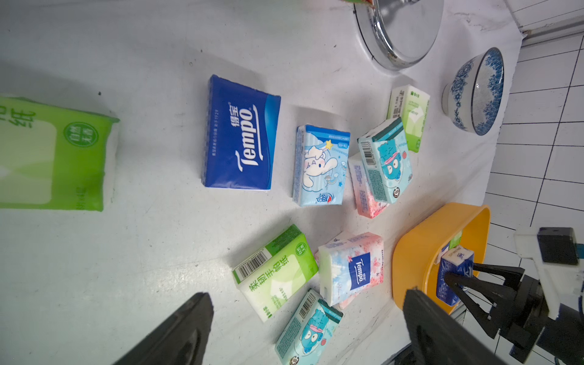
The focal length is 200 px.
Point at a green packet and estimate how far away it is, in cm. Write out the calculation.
Location: (270, 275)
Endpoints: (261, 248), (294, 292)
Size in the image = sqrt((294 - 261)^2 + (292 - 248)^2) = 55 px
Physical size ≈ 5.4 cm
Depth = focal length * physical size / size in the image = 200 * 5.4 / 55 = 19.6 cm
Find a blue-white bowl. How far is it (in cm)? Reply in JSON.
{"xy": [471, 95], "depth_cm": 28.6}
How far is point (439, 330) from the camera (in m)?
0.069
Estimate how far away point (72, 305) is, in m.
0.139
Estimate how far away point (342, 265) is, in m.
0.203
